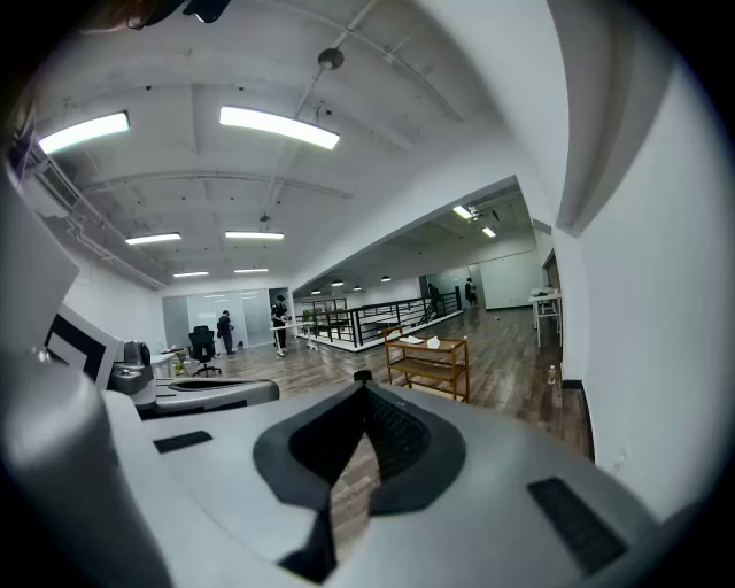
**Determine whether the spot at pixel column 461, row 248 or the spot at pixel column 229, row 355 is closer to the camera.**
The spot at pixel column 229, row 355

**Determine whether the spot at pixel column 480, row 163 or the spot at pixel column 222, row 299 is closer to the camera.**
The spot at pixel column 480, row 163

**Determine whether the spot at pixel column 325, row 271 or the spot at pixel column 279, row 215 is closer to the camera.**
The spot at pixel column 279, row 215

**Let me know the depth of the spot at pixel column 342, row 361.**
337 cm

